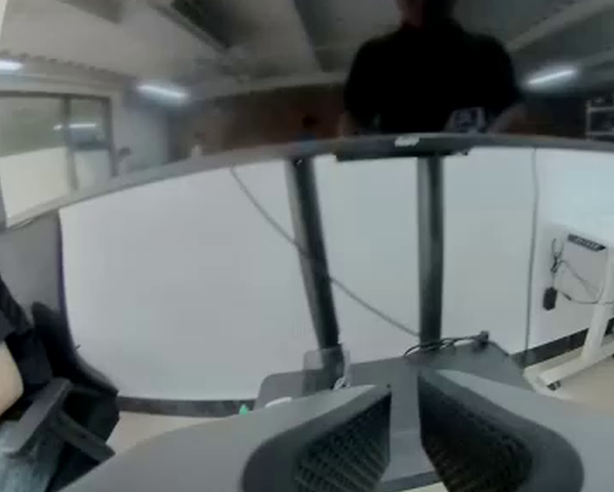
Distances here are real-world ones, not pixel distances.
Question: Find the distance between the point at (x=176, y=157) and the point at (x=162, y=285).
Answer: 86.0 cm

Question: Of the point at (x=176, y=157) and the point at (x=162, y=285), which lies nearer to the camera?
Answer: The point at (x=176, y=157)

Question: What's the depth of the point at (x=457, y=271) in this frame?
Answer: 78.5 cm

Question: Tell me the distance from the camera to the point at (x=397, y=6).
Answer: 19.6 cm

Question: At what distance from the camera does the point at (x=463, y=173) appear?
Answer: 69.4 cm

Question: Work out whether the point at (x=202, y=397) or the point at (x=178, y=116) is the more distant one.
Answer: The point at (x=202, y=397)

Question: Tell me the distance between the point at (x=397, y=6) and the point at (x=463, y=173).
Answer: 64.1 cm

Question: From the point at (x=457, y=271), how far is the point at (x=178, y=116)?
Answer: 86.2 cm

